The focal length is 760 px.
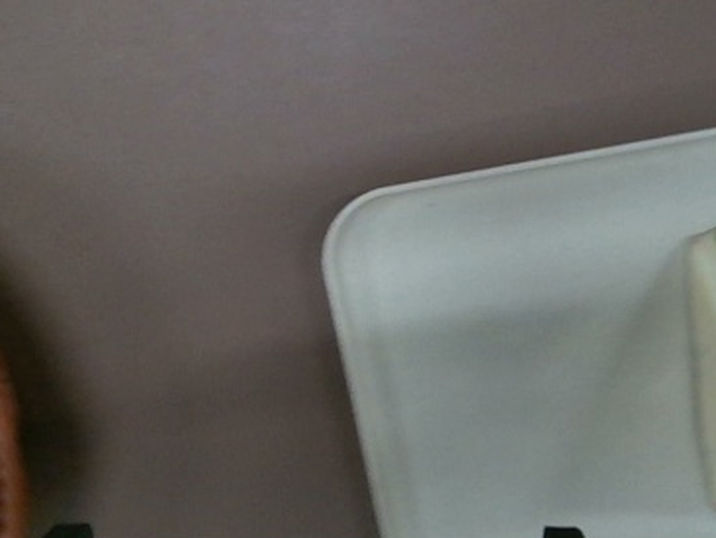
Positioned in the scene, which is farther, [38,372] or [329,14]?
[38,372]

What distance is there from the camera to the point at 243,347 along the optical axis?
375mm

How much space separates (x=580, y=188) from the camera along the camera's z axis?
34.1 cm

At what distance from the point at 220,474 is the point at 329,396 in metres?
0.074

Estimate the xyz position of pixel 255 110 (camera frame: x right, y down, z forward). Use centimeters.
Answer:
(-4.6, -7.1, 34.5)

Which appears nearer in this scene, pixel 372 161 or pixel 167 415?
pixel 372 161

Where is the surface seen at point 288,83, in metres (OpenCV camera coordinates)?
(-0.031, -0.082, 0.341)

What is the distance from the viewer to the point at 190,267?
0.366 meters

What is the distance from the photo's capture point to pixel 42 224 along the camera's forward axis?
36.6 cm

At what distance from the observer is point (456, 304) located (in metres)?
0.360

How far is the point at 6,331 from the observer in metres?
0.381

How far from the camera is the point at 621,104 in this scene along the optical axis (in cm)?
33.1

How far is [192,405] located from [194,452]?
0.087 feet

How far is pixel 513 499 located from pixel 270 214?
19.0cm

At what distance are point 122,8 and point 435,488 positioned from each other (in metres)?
0.272

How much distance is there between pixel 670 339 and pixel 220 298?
0.710ft

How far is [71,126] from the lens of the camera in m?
0.353

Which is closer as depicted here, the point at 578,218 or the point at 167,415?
the point at 578,218

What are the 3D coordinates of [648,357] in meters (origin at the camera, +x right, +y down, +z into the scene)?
(0.139, 0.042, 0.359)

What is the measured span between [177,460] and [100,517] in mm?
57

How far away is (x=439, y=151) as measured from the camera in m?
0.343
